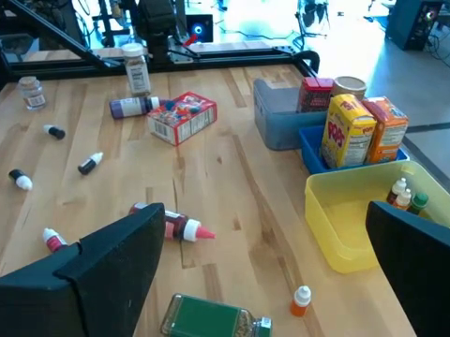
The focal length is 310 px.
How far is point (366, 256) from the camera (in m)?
0.353
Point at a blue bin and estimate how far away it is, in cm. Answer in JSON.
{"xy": [309, 134], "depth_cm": 52.5}
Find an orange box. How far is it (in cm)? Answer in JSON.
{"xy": [391, 118], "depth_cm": 43.0}
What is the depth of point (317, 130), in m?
0.525
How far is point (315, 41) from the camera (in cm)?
338.3
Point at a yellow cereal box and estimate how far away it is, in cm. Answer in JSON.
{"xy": [350, 129], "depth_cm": 43.1}
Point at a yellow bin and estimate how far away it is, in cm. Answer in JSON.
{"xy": [341, 191], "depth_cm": 45.4}
